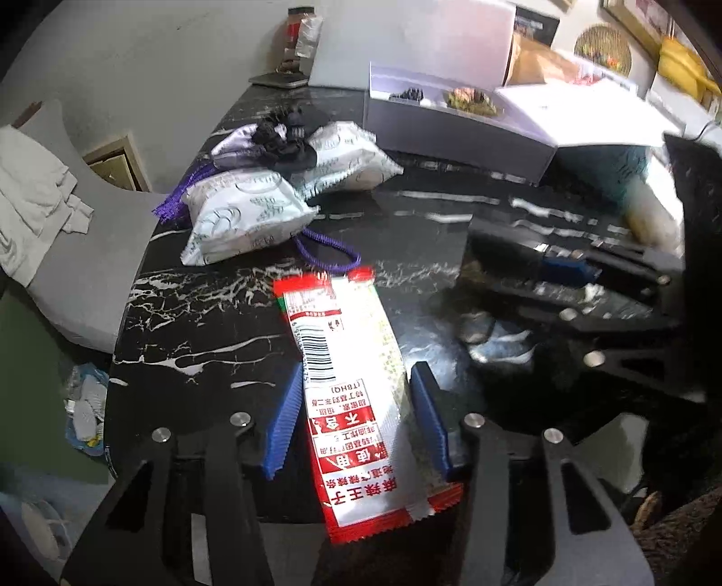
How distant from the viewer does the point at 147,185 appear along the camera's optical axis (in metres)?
0.629

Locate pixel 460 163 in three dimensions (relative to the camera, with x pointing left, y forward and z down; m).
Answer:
(-0.110, 0.267, -0.141)

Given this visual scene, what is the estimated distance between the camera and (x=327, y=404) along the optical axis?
11.9cm

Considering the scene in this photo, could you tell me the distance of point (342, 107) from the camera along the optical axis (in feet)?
1.075

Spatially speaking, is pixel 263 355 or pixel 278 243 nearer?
pixel 263 355

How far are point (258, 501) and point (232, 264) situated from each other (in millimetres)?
152

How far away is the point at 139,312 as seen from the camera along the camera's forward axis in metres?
0.152

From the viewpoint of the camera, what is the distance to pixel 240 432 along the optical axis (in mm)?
69

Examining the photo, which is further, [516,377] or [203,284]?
[203,284]

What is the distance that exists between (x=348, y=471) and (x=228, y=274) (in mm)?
143

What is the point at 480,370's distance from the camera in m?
0.148

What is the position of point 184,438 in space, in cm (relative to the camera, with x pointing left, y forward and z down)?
(5.6, 6.7, 4.7)

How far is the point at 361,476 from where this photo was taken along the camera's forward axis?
99mm

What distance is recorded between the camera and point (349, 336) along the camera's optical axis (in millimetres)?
145

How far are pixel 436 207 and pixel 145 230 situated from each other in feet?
2.138

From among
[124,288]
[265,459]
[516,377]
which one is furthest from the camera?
[124,288]

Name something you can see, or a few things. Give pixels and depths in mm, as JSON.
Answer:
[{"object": "black marble table", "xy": [203, 315], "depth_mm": 156}, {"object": "black scrunchie", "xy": [284, 135], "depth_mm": 171}]

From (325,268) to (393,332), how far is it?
60mm
